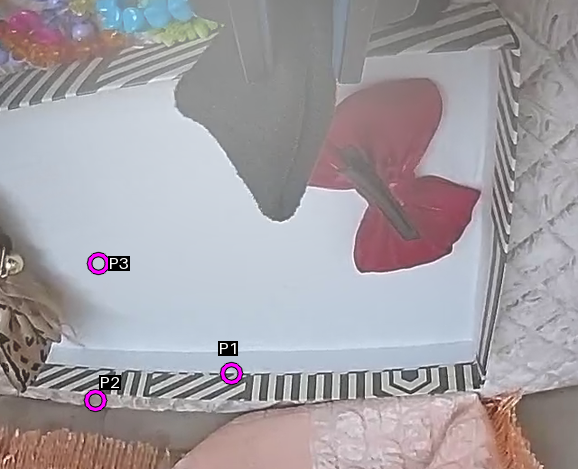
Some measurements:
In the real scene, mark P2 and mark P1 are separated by 19.4 cm, point to point.
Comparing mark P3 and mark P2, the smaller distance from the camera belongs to mark P3.
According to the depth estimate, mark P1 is 35.4 cm from the camera.
